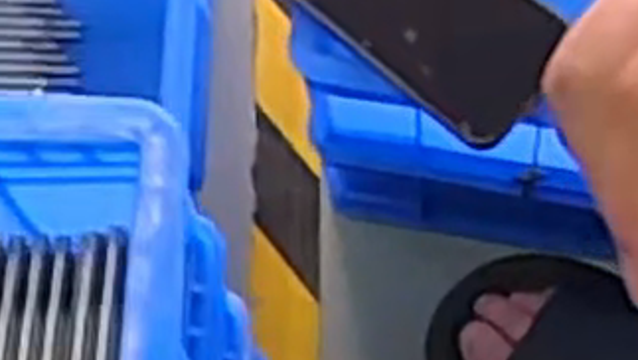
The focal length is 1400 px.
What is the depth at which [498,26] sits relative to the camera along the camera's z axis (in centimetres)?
64.6

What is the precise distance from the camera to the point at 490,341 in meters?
0.750

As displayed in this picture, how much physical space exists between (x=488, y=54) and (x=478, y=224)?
211mm

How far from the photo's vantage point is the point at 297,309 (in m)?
0.842

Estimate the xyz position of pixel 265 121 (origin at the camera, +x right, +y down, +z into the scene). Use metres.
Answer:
(-0.033, -0.036, 0.871)

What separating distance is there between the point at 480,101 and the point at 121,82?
31.3 cm

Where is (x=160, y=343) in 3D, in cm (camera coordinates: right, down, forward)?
(-4.4, 4.6, 40.5)

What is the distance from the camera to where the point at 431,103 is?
64.2 cm

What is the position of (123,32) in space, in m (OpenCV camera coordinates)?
(-0.123, -0.093, 0.904)

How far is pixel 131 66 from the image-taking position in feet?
2.909

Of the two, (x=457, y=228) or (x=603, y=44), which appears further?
(x=457, y=228)

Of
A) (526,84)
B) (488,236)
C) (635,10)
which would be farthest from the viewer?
(488,236)

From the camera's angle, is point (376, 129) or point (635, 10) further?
point (376, 129)

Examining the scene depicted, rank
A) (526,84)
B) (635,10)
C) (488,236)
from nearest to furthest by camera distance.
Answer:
(635,10) < (526,84) < (488,236)

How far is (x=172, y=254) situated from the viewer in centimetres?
41.5

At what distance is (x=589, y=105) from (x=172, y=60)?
0.524m

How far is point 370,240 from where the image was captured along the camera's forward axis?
83.7 centimetres

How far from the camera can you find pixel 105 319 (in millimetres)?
477

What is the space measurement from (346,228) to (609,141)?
55.5 centimetres

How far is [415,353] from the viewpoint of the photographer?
0.817 m

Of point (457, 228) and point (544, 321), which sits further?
point (457, 228)

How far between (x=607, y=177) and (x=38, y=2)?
0.685m

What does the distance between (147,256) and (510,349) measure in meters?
0.368
